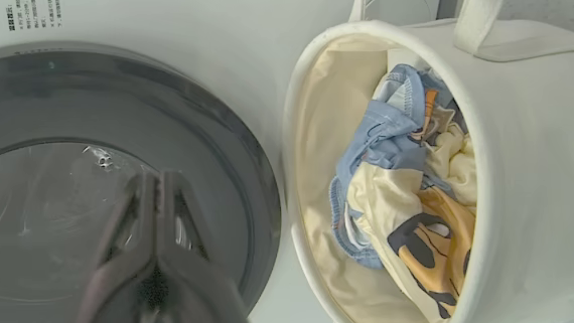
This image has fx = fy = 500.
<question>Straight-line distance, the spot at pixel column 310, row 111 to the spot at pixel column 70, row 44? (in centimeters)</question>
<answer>24.4</answer>
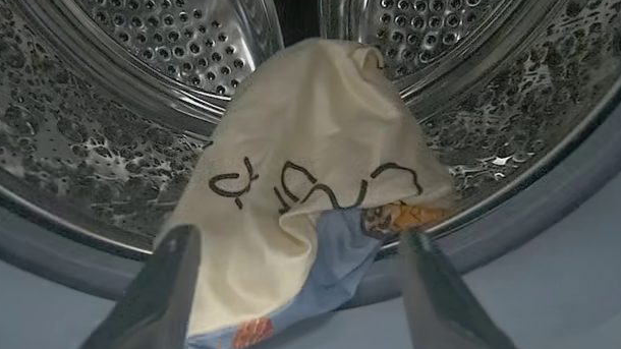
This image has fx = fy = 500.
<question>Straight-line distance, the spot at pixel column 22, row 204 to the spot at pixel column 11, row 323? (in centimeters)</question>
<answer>6.2</answer>
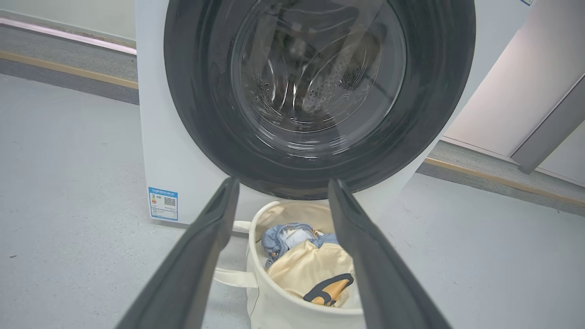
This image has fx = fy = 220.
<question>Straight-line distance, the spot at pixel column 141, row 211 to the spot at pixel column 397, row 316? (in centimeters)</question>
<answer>72.6</answer>
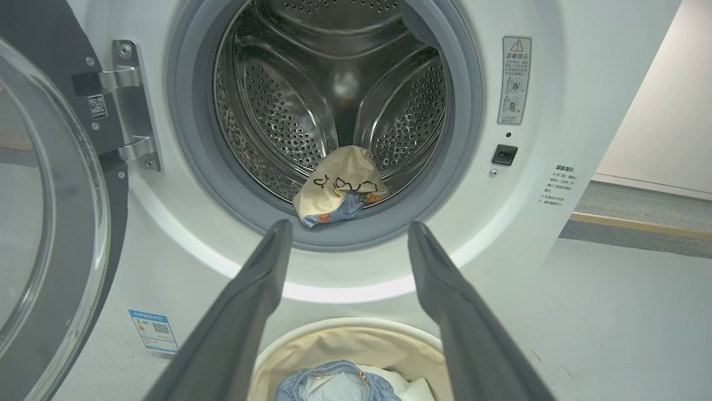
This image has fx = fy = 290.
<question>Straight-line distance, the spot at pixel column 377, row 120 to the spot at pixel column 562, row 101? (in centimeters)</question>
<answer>43.9</answer>
